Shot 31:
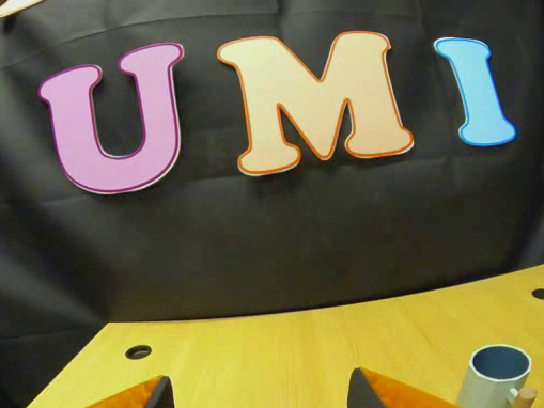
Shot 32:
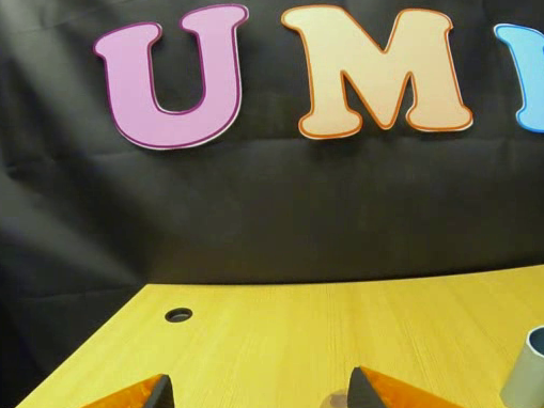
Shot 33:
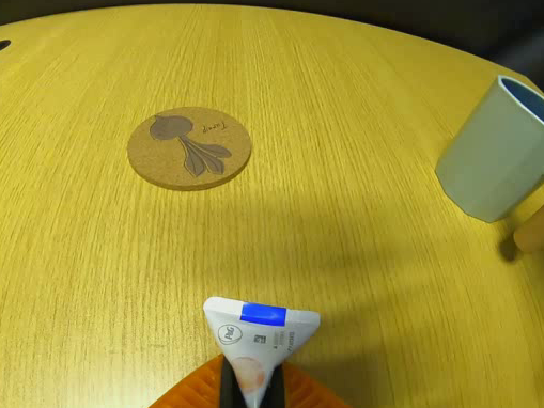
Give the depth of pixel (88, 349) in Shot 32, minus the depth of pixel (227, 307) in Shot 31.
-20.7 cm
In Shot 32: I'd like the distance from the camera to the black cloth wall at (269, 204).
63.4 cm
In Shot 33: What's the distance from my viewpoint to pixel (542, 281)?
20.2 cm
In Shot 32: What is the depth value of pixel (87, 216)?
63.0 cm
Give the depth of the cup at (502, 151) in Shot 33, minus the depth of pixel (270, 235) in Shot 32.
-47.4 cm
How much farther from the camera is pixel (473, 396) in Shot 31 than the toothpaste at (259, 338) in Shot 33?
12.7 cm
